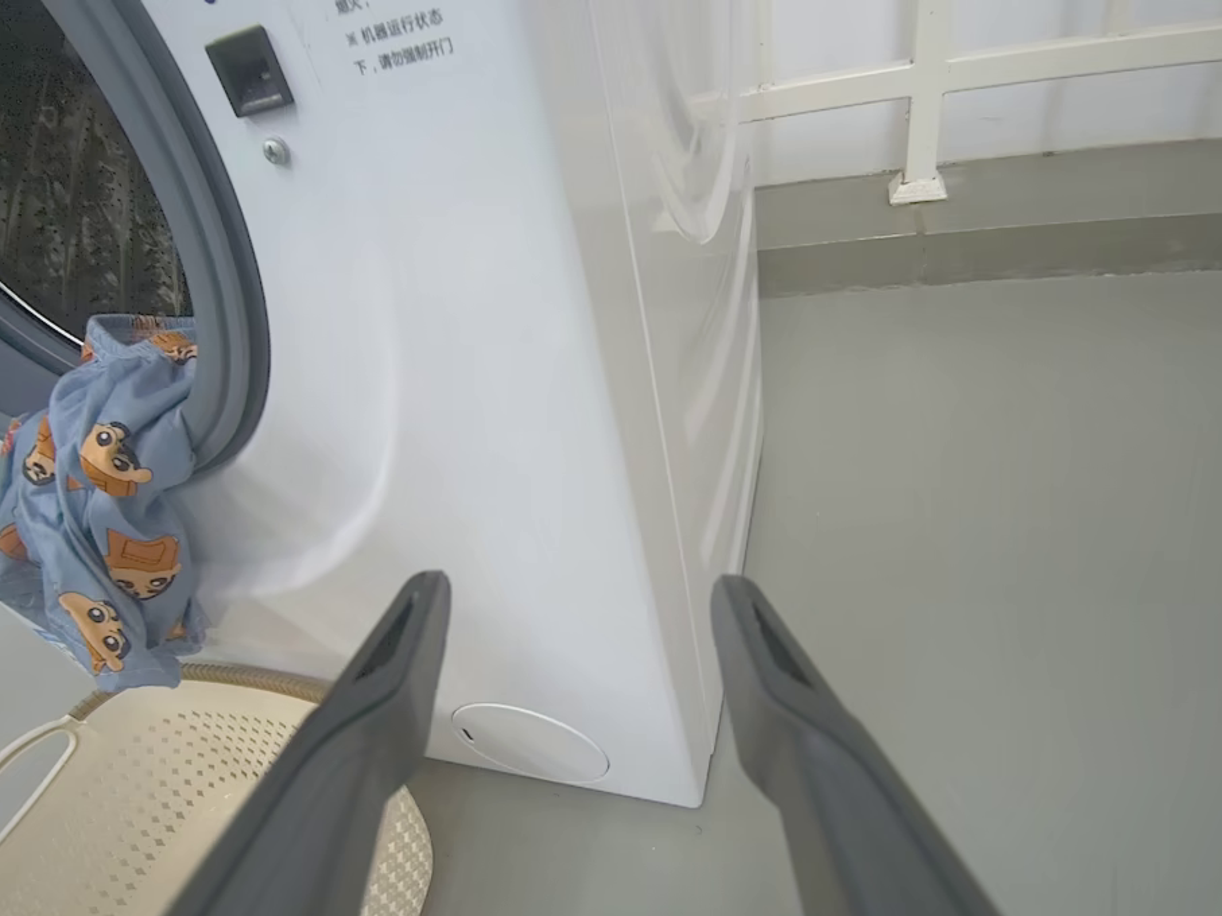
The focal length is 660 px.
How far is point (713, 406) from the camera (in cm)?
38.4
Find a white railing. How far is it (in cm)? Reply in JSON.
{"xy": [919, 108], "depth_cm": 78.1}
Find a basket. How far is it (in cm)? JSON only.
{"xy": [103, 810], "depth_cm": 47.6}
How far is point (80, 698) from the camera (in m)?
0.66
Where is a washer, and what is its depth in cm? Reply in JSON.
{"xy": [505, 338], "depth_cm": 20.2}
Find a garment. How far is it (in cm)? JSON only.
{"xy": [103, 524], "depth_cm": 31.4}
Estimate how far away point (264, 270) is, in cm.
23.8
